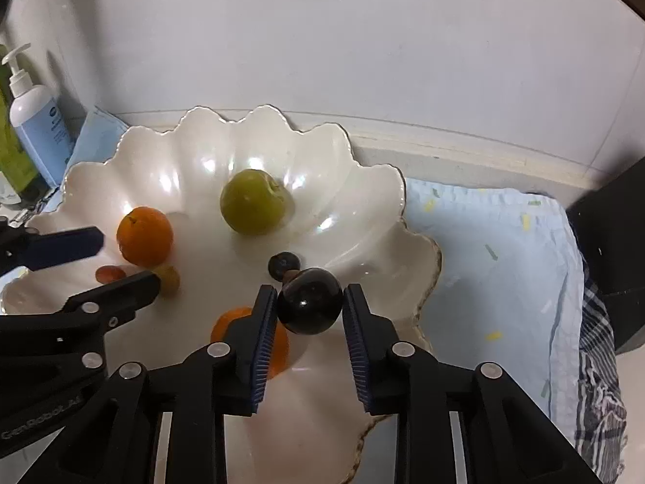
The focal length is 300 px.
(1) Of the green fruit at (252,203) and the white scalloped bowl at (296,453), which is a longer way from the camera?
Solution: The green fruit
